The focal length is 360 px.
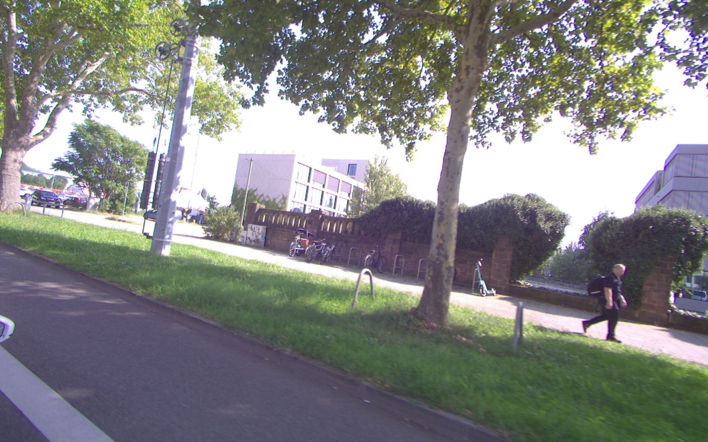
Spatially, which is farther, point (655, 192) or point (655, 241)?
point (655, 192)

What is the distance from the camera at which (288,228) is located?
20.0 metres

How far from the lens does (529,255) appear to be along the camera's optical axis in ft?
46.9

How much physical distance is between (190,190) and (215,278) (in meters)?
62.1

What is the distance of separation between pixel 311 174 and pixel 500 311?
196 ft

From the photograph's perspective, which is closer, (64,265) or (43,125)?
(64,265)

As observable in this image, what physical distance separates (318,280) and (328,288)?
1.33 metres

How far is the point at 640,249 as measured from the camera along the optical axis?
11867 millimetres

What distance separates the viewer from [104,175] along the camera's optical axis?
39487mm

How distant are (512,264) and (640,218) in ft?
13.9

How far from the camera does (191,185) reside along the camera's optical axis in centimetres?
6303

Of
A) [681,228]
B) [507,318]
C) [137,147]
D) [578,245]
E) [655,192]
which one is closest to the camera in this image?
[507,318]

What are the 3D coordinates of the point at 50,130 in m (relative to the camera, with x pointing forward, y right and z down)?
(18.80, -15.76, -4.99)

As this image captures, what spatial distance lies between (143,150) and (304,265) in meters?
34.5

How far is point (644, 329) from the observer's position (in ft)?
33.3

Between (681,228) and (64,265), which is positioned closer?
(64,265)

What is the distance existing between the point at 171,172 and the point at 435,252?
825cm

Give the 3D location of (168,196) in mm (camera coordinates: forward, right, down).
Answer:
(10579, -5443, -961)

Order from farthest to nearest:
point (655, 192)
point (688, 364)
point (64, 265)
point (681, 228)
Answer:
point (655, 192), point (681, 228), point (64, 265), point (688, 364)

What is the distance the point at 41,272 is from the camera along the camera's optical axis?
658cm

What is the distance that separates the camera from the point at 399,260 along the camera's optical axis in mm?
16382

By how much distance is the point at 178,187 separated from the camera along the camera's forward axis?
426 inches

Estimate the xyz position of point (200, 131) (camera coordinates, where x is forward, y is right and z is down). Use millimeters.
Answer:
(23201, -9908, -6110)
